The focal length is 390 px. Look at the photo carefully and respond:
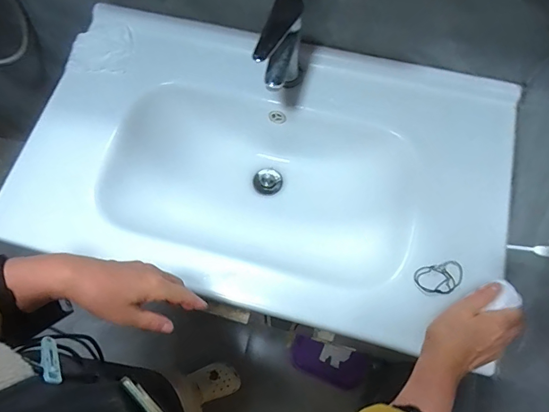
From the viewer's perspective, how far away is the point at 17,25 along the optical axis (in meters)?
0.88

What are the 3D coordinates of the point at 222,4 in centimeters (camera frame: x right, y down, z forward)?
(-9.4, -36.0, 71.2)

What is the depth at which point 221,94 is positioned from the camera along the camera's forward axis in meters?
0.72

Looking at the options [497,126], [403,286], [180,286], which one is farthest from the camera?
[497,126]

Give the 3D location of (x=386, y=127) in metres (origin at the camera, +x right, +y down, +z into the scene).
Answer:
(0.196, -0.137, 0.697)

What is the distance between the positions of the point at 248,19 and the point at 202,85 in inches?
6.17

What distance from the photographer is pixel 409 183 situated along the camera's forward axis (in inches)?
27.28

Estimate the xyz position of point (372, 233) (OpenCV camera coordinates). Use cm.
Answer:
(17.6, 5.0, 71.1)

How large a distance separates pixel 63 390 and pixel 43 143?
1.606ft

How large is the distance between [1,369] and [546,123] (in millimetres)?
699

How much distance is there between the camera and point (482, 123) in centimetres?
65.6

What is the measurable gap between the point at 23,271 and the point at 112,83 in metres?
0.45

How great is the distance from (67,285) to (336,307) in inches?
13.91

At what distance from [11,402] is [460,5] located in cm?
68.6

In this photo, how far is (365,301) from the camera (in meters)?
0.57

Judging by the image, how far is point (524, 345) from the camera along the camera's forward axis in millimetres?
489

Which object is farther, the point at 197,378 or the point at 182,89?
the point at 197,378

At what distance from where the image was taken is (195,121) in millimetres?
729

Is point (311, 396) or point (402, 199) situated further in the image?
point (311, 396)

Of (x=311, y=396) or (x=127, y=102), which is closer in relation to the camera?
(x=127, y=102)

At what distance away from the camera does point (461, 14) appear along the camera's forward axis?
585mm

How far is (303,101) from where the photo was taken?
70.4 centimetres

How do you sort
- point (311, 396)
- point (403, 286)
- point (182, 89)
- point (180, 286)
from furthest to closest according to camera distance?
point (311, 396) → point (182, 89) → point (403, 286) → point (180, 286)
